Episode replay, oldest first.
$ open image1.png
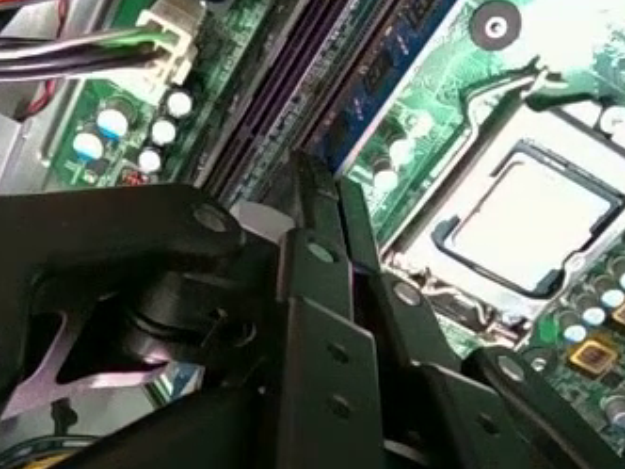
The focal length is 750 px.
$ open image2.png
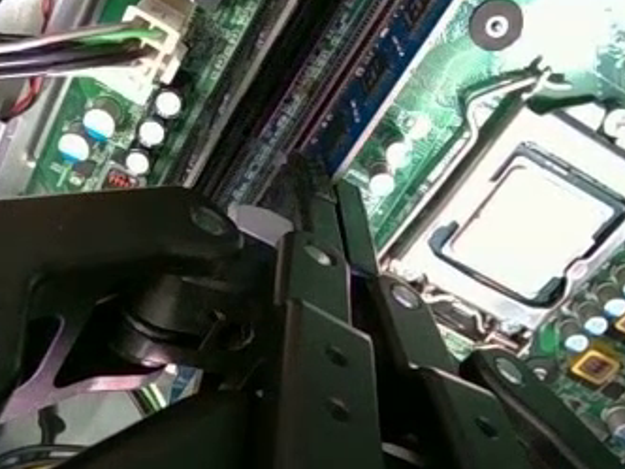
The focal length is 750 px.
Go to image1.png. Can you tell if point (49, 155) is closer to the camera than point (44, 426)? Yep.
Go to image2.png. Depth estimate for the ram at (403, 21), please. About 0.172 meters.
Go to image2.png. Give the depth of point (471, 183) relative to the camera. About 0.190 meters.
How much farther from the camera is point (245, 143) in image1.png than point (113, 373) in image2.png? 0.076 meters.
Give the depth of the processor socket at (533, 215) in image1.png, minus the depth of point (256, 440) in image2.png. 0.119 meters.
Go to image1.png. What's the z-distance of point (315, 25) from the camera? About 0.176 meters.
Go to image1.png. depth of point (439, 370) About 0.107 meters.
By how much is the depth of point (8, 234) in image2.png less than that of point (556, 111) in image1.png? 0.097 meters.
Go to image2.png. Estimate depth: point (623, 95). About 0.183 meters.
